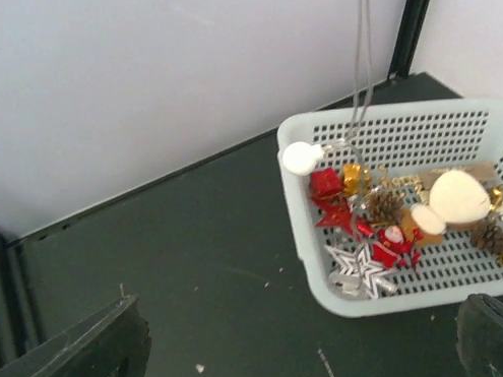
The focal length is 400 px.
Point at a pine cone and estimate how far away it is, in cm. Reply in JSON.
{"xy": [491, 238], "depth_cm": 47.3}
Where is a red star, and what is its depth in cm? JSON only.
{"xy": [337, 216], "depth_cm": 50.1}
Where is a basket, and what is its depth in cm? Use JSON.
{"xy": [412, 138], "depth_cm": 54.8}
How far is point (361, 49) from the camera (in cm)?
70.2
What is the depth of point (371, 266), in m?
0.464
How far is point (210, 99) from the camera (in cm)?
58.1
